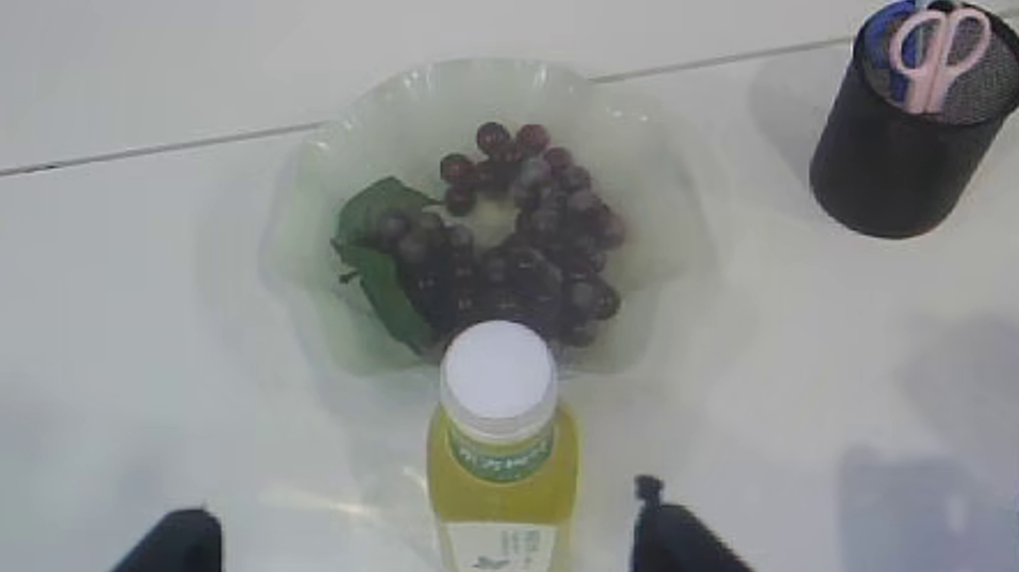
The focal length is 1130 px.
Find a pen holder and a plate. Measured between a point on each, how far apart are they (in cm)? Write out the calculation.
Pen holder: at (916, 125), depth ≈ 55.0 cm
Plate: at (314, 190), depth ≈ 62.9 cm
Gap across the image ≈ 29.7 cm
Depth gap = 62.9 - 55.0 = 7.9 cm
Total distance = sqrt(gap across the image^2 + depth gap^2) = sqrt(29.7^2 + 7.9^2) = 30.7 cm
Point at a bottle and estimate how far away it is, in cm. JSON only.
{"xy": [501, 469], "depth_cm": 41.7}
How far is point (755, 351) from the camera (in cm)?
60.7
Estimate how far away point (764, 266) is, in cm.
63.1
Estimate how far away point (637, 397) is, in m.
0.599
